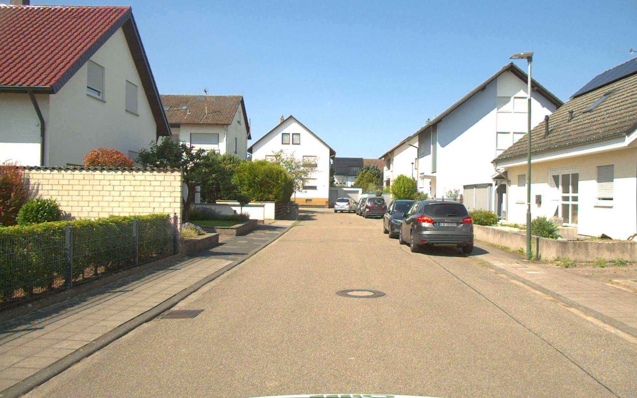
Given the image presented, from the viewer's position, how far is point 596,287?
954cm

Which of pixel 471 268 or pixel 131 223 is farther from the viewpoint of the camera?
pixel 471 268

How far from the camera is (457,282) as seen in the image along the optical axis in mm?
10109

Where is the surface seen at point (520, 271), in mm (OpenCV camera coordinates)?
(4260, 1571, 11599)

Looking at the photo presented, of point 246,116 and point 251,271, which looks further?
point 246,116

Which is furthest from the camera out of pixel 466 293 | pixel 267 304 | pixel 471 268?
pixel 471 268

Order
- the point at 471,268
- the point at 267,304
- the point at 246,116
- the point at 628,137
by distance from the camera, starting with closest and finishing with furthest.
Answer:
the point at 267,304 < the point at 471,268 < the point at 628,137 < the point at 246,116

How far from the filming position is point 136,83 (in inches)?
922

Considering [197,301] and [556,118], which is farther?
[556,118]

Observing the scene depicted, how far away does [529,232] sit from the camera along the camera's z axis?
652 inches

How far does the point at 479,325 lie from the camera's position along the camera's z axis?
21.4 feet

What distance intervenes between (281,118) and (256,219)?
48.6m

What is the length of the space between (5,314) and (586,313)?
766 cm

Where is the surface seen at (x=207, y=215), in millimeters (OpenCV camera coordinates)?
(-5475, 887, 25305)

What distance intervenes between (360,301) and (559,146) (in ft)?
47.5

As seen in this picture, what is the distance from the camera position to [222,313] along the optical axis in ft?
23.9

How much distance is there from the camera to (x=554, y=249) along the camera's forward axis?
1330 centimetres

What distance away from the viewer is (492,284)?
1002 cm

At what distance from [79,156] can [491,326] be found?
1575 centimetres

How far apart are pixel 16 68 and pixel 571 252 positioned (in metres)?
16.7

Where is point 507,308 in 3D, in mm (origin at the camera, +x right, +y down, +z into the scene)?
(2630, 1543, 7681)

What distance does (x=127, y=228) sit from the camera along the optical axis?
1060 cm

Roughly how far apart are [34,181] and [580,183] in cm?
1742
